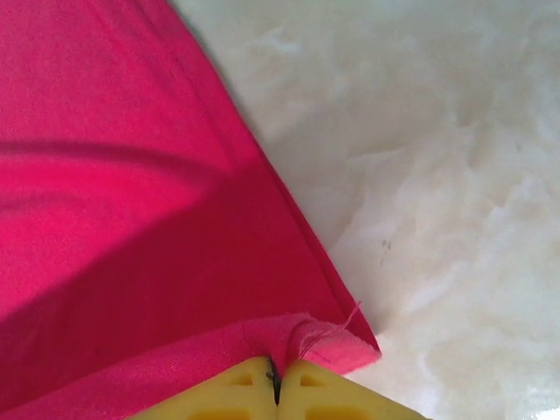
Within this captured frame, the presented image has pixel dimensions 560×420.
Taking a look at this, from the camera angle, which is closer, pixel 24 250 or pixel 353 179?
pixel 353 179

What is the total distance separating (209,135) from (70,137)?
71mm

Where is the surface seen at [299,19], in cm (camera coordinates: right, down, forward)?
(0.8, -8.1, 17.9)

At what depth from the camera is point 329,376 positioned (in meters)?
0.08

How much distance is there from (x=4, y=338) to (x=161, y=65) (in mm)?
161

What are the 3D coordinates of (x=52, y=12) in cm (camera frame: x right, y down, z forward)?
(-11.3, -9.8, 20.7)

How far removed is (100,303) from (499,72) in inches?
7.92

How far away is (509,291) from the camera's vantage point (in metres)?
0.16

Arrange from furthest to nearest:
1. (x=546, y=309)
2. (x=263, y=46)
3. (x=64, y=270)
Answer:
(x=64, y=270) → (x=263, y=46) → (x=546, y=309)

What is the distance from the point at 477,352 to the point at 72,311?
7.30 inches

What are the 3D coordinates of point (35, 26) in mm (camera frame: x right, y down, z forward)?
(-123, -92, 209)

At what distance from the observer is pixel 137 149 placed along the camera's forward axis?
0.635 ft

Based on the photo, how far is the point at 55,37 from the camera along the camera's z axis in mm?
207

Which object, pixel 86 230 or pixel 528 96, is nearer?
pixel 528 96

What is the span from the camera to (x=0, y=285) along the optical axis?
8.33 inches

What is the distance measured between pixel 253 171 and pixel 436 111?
0.08 m

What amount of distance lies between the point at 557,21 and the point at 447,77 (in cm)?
4.2

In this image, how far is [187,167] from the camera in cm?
18.8

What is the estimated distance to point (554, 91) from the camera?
6.17 inches

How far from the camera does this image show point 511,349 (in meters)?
0.16

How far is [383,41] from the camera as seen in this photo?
0.17m

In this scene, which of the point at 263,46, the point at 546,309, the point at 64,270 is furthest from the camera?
the point at 64,270
